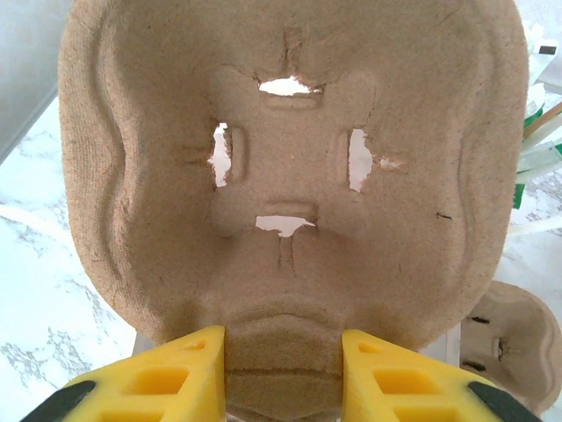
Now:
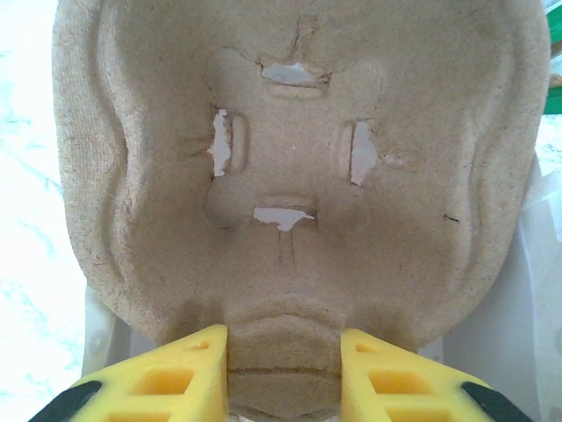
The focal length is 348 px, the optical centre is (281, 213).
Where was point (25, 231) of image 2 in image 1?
[76, 289]
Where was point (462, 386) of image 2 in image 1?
on the gripper
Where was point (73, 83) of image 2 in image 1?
moved
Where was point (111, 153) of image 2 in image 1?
moved
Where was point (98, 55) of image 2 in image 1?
moved
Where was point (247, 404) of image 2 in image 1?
moved
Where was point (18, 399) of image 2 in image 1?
out of view
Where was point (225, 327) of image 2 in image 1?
moved
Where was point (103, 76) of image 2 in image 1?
moved
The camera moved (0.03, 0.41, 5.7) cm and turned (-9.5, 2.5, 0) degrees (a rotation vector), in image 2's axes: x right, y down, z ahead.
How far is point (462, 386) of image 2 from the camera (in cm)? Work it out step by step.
Match in image 1: it moves with the camera, so can't triangulate
Depth ≈ 6.2 cm
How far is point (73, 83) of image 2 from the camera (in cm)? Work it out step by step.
Match in image 1: it moved, so can't triangulate
Depth ≈ 7.3 cm
